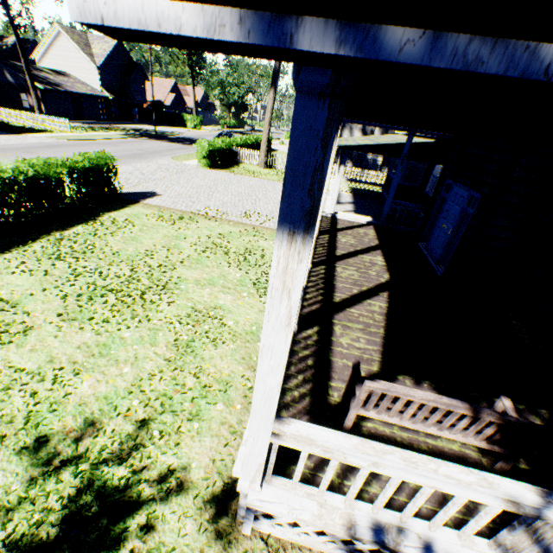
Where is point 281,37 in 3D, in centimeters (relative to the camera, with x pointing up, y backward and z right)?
(55, -64, 1)

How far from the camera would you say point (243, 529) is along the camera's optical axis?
3193 mm

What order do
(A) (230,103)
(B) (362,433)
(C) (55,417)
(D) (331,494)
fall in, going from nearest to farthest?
(D) (331,494) → (B) (362,433) → (C) (55,417) → (A) (230,103)

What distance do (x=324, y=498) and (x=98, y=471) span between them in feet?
9.59

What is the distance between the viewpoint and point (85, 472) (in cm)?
354

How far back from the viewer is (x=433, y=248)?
875 cm

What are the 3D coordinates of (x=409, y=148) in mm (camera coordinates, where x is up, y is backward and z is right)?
(4470, -9633, 4651)

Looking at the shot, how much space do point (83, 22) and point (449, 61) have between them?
2.95ft

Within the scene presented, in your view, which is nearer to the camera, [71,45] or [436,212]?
[436,212]

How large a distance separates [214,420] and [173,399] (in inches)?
31.3

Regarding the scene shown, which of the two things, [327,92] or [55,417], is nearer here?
[327,92]

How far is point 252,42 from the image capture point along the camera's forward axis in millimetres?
657

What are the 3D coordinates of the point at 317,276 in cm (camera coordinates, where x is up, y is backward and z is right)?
(-1, -677, 100)

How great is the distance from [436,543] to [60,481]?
4.19 meters

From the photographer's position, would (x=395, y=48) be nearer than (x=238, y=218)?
Yes

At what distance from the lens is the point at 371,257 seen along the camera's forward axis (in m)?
8.29

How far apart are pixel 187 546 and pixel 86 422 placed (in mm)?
2223

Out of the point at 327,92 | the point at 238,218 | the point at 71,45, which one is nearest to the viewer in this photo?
the point at 327,92

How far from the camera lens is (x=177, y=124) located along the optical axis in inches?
2290

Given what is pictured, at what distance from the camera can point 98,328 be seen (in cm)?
569

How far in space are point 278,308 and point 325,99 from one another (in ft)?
3.45

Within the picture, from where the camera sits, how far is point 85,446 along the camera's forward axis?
3799mm

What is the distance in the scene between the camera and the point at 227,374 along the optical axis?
5141mm
